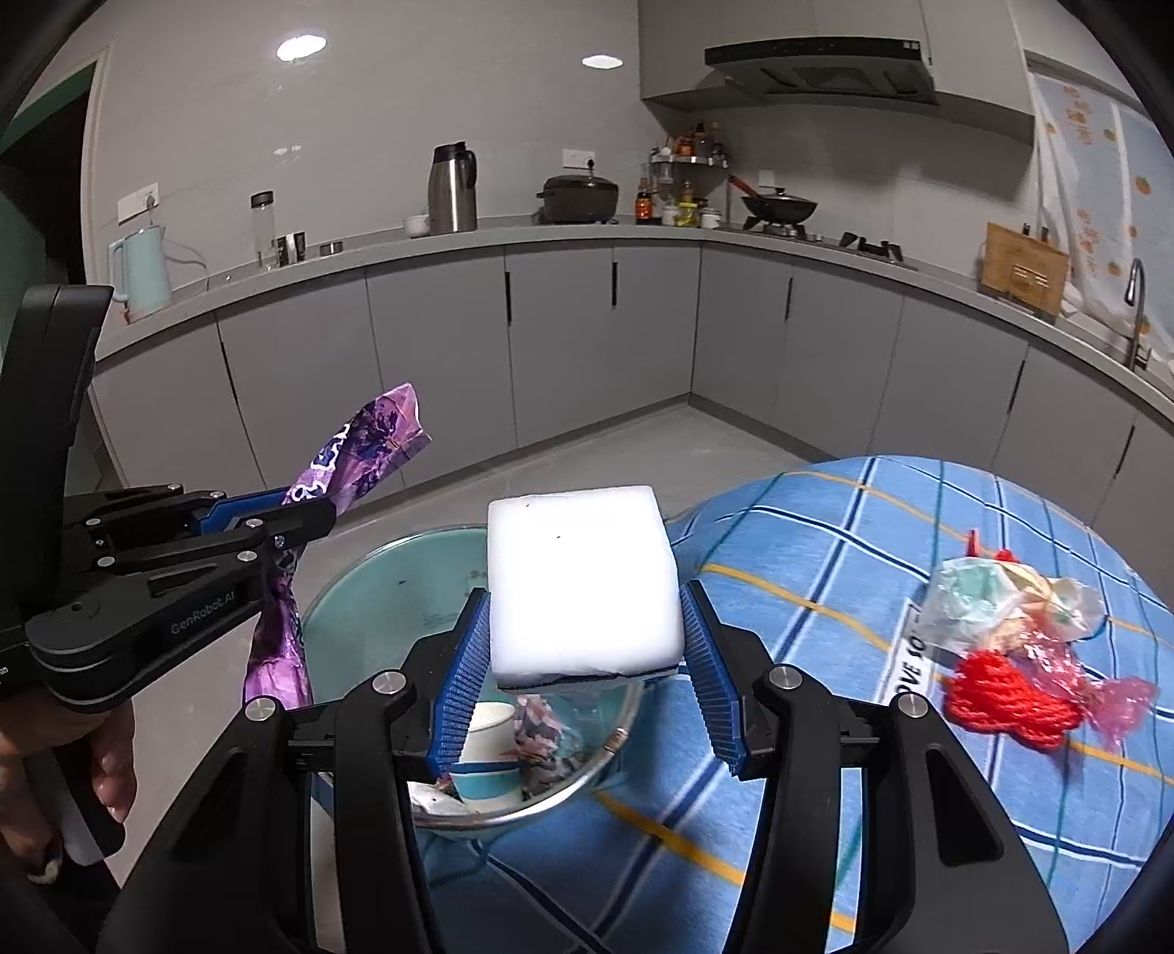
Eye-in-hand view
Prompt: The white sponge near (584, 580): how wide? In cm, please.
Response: 5.1 cm

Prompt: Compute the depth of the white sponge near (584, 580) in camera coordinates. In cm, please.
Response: 12.0 cm

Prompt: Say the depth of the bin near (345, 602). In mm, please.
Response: 285 mm

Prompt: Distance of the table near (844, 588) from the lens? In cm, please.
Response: 24.4 cm

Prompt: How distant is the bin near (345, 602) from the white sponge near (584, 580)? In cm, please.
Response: 24.3 cm

